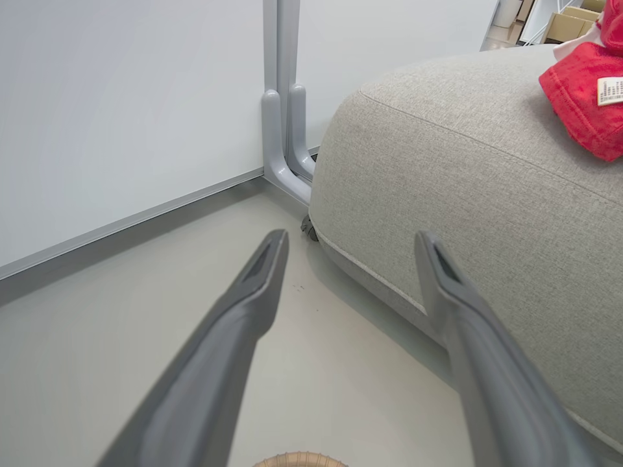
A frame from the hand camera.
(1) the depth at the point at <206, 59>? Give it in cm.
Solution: 47.9
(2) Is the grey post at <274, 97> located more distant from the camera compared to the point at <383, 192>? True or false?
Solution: True.
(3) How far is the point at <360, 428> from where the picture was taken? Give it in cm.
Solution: 39.4
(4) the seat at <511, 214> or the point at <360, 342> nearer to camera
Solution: seat at <511, 214>
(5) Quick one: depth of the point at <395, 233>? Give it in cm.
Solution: 36.9
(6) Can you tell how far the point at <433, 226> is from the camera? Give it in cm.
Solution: 32.9
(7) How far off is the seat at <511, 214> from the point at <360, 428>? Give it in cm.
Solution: 31.2
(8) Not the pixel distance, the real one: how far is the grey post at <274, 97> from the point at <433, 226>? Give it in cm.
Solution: 40.6
